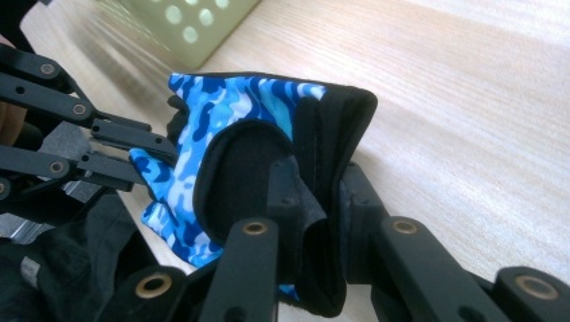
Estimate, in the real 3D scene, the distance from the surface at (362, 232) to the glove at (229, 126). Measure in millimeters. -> 62 millimeters.
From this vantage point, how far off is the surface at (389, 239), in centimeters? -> 6.6 centimeters.
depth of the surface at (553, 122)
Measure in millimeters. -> 111 millimeters.
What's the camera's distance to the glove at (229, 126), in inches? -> 4.3 inches.
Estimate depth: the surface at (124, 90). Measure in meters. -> 0.230 meters.
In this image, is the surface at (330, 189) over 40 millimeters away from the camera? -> Yes.
